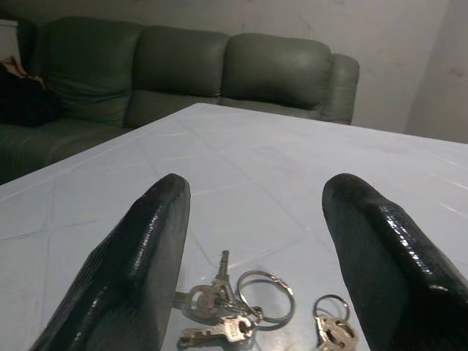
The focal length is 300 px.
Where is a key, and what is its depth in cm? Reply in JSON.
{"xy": [236, 330], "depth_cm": 17.5}
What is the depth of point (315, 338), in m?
0.179
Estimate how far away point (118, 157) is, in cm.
39.7
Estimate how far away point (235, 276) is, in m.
0.219
